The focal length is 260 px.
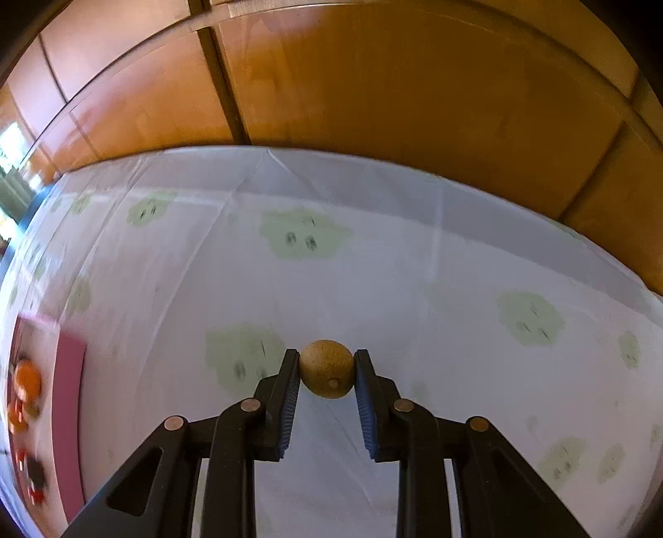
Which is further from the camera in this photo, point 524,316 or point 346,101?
point 346,101

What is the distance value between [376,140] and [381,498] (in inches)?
10.59

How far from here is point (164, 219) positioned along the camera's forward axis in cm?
18.7

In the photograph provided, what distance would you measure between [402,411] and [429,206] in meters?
0.154

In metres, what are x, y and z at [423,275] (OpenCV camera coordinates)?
(0.061, -0.009, 0.153)

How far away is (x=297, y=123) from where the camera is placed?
0.208 meters

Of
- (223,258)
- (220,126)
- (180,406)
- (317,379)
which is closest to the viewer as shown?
(317,379)

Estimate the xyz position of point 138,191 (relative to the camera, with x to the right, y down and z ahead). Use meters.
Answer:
(-0.209, -0.109, 0.212)

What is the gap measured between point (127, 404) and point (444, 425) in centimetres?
18.9

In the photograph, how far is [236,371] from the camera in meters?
0.135

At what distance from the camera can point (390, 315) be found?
144 mm

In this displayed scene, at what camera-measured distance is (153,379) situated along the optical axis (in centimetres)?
13.2

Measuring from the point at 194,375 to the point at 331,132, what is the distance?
0.230 m

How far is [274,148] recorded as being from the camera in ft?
0.718

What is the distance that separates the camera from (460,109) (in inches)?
5.69

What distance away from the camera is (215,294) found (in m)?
0.155

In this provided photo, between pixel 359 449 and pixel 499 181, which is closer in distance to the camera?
pixel 359 449

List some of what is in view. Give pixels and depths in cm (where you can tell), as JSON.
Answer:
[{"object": "small round tan fruit", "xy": [327, 368], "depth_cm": 10.3}, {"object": "tray", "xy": [68, 414]}]
